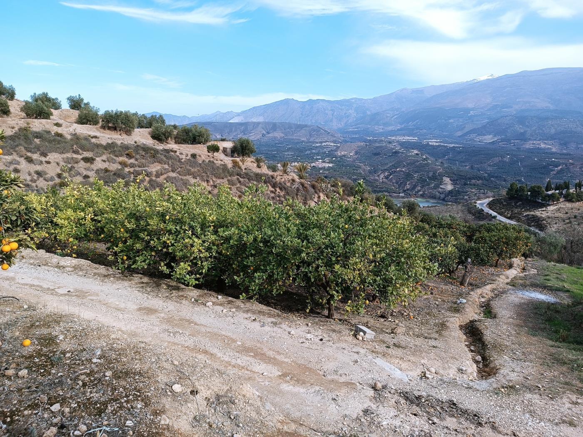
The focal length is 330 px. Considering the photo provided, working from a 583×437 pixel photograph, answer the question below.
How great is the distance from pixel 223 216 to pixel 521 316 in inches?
464

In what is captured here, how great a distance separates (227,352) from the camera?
20.6 feet

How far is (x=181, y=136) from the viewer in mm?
53031

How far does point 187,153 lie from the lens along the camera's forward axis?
142ft

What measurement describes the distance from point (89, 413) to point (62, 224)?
7836 mm

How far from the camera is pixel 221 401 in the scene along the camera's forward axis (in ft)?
15.5

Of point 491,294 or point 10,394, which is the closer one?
point 10,394

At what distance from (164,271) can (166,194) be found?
254cm

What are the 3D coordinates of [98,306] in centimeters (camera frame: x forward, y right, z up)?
(740, -439, -200)

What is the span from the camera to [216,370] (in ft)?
18.0

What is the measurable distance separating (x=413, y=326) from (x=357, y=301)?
1.85 m

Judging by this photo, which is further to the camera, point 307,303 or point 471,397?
point 307,303

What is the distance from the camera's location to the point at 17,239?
3.85 m

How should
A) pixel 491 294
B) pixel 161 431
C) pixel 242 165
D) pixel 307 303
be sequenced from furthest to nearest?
pixel 242 165 → pixel 491 294 → pixel 307 303 → pixel 161 431

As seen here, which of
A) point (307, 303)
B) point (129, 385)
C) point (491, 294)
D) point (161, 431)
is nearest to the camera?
point (161, 431)

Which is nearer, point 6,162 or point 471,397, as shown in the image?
point 471,397

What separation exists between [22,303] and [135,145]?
3794 centimetres

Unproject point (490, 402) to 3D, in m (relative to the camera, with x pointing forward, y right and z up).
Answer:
(5.91, 3.61, -3.34)

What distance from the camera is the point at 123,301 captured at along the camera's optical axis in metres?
7.88

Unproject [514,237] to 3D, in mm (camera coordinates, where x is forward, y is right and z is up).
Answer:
(23359, 15996, -1329)

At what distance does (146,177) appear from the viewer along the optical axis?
34844 millimetres

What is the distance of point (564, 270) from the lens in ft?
74.9

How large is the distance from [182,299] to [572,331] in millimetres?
12279
